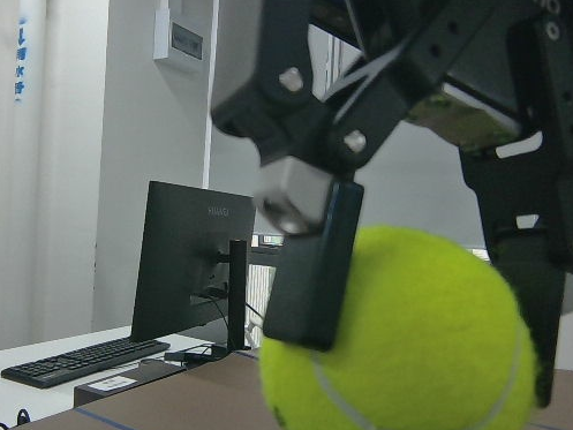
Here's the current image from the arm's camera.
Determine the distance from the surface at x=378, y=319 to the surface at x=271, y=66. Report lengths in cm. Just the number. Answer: 5.6
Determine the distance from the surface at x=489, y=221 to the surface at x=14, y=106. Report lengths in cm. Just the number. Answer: 267.6
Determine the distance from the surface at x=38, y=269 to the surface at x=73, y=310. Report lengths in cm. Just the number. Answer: 28.7
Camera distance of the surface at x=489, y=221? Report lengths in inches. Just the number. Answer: 7.1
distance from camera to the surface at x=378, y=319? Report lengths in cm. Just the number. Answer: 11.2
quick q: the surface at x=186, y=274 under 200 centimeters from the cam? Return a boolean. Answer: true
